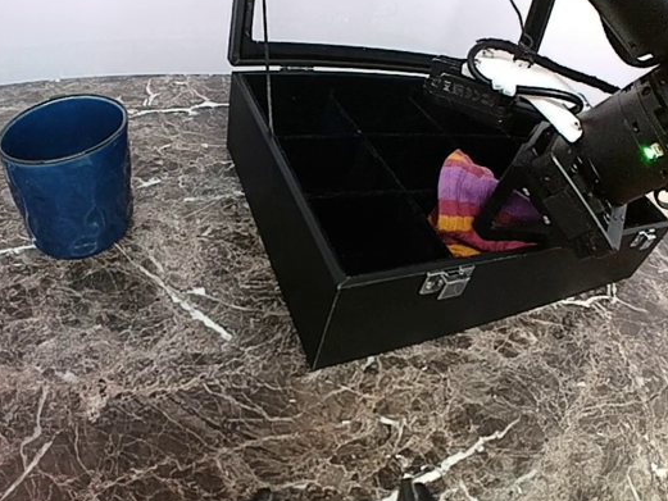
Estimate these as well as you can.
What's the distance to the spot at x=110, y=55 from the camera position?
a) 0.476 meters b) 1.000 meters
a)
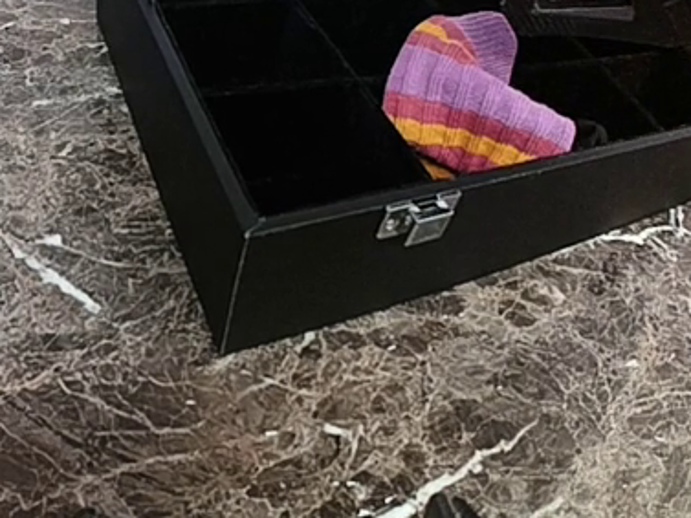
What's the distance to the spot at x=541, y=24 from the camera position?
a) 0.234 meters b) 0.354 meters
a)
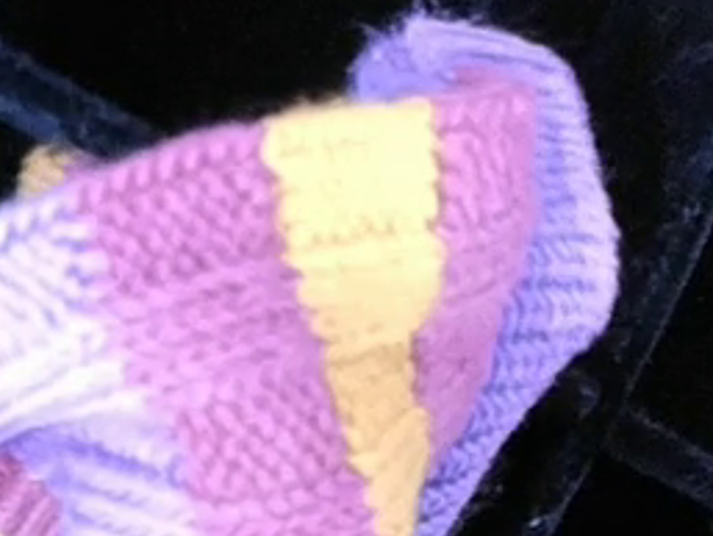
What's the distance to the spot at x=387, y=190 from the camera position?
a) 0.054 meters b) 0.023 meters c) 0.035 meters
a)
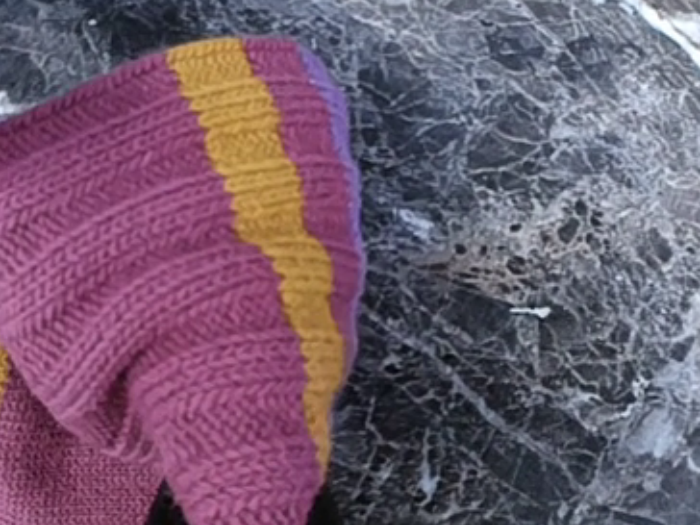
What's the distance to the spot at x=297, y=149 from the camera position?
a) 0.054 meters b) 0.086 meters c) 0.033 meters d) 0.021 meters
b)
